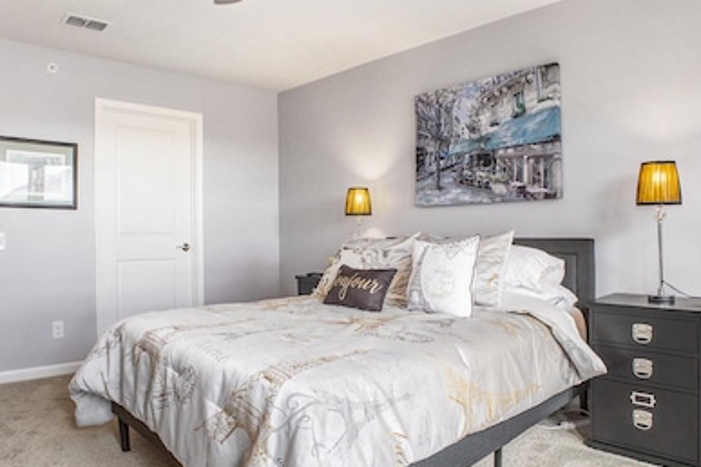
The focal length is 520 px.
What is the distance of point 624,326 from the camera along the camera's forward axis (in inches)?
99.0

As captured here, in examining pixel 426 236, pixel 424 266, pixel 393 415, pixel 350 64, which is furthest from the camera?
pixel 350 64

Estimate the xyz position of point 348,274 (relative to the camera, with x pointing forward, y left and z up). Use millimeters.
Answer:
(3059, 10, -239)

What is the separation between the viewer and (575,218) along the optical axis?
3.16 metres

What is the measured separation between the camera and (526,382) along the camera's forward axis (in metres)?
2.20

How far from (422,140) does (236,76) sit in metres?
1.93

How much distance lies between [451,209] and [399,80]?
1149 mm

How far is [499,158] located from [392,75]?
4.07 ft

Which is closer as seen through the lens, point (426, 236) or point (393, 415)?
point (393, 415)

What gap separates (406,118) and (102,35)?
7.52 ft

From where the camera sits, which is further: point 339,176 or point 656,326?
point 339,176

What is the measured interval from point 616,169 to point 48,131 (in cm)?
399

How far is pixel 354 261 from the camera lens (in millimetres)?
3350

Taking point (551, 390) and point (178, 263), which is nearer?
point (551, 390)

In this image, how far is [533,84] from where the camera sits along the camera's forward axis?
3.30 metres

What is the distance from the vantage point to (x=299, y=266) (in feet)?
16.6

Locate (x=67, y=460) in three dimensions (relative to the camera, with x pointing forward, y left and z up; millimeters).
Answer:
(2413, 1312, -1055)

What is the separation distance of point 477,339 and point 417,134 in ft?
7.31

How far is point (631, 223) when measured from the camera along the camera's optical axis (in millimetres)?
2939

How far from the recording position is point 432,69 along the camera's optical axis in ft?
12.8

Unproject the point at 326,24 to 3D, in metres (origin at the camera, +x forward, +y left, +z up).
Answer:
(3.54, 0.16, 1.42)

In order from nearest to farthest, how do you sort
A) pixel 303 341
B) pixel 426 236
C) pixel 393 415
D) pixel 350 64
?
pixel 393 415 → pixel 303 341 → pixel 426 236 → pixel 350 64

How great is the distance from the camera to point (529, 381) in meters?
2.22
